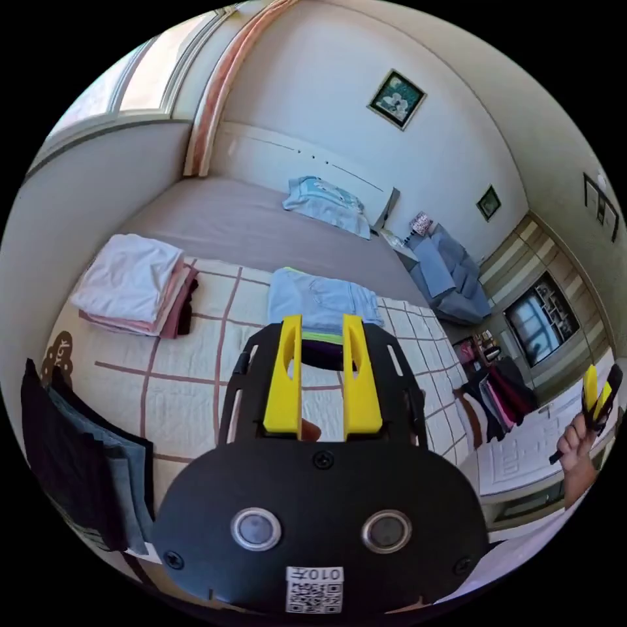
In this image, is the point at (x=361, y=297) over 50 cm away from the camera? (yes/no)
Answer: yes
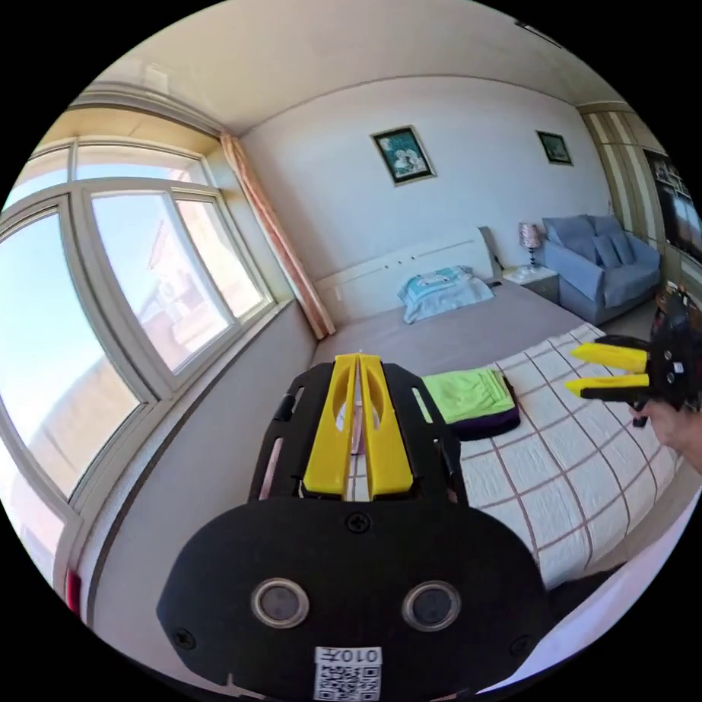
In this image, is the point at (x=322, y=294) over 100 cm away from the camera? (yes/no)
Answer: yes
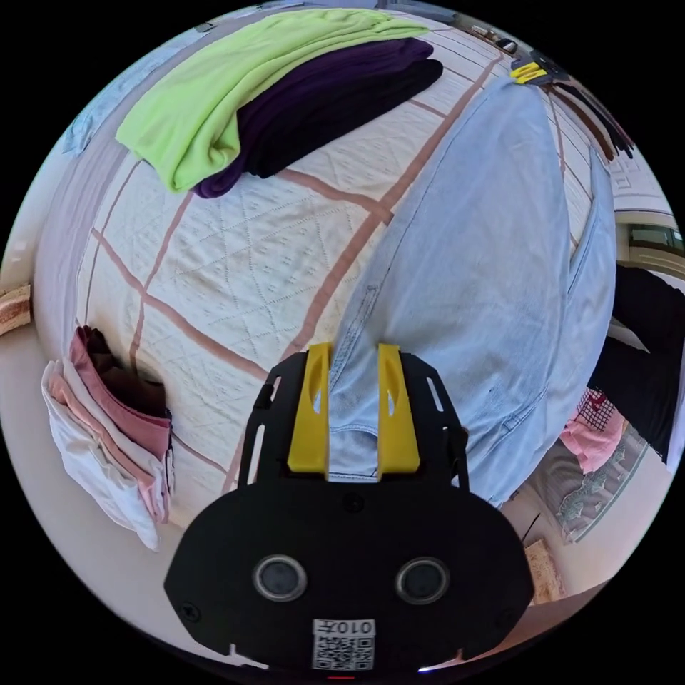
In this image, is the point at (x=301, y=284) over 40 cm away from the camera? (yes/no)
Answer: no
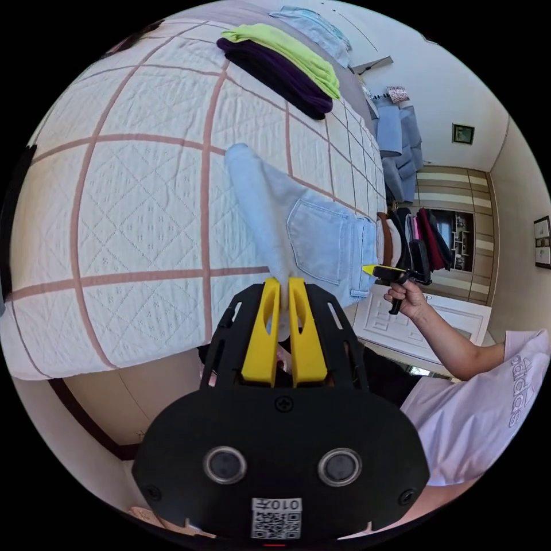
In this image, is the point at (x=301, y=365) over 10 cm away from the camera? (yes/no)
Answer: no
